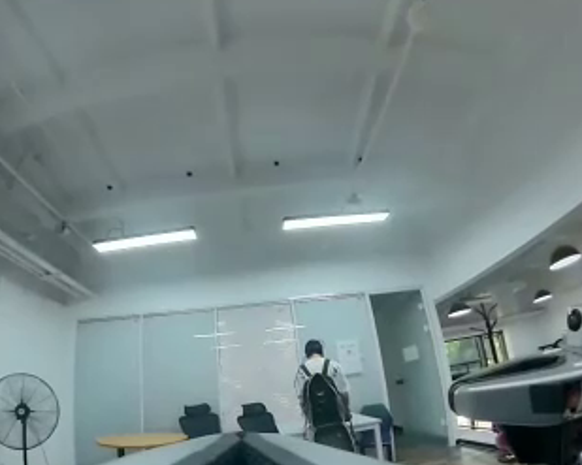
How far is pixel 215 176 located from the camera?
3778mm

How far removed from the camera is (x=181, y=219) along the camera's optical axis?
13.809ft

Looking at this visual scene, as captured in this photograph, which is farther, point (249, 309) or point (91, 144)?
point (249, 309)

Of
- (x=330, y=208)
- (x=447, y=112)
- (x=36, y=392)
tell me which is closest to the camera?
(x=36, y=392)

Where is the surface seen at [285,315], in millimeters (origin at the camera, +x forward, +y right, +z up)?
(4061, -68, -1213)

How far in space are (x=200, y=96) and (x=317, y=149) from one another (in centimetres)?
159.5

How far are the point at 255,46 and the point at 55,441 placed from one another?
5.374 metres

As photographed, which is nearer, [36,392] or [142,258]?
[36,392]

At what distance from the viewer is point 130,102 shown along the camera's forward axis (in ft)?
8.630

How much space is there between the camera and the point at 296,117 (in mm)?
3304

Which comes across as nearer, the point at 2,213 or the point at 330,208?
the point at 2,213

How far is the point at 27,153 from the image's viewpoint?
2589mm

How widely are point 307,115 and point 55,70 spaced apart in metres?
2.622

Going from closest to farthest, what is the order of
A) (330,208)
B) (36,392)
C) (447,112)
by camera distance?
(36,392) → (447,112) → (330,208)

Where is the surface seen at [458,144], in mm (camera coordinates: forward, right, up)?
(4001, 2428, 1357)

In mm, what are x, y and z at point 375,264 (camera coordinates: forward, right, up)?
(4669, 1405, -496)

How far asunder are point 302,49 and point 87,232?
3.901m

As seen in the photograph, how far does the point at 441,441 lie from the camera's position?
3.399 meters

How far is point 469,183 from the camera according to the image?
3.907 meters

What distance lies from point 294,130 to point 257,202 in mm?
1269

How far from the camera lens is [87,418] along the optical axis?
2.886 meters

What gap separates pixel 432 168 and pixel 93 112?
4.575 metres

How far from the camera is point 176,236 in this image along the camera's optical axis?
10.021 feet
